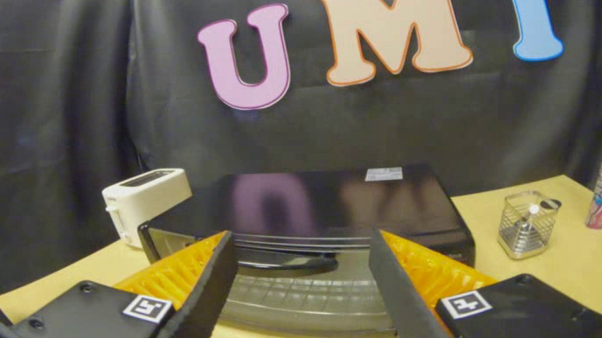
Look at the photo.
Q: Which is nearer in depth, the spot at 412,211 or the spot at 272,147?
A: the spot at 412,211
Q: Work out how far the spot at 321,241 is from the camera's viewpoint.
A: 24.0 centimeters
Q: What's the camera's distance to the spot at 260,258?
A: 23.7 centimeters
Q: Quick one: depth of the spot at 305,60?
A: 66.6 centimeters
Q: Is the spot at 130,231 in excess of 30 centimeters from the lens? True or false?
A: true
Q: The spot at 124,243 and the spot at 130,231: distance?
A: 10.4 centimeters
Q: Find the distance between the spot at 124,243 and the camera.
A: 61.5 centimeters
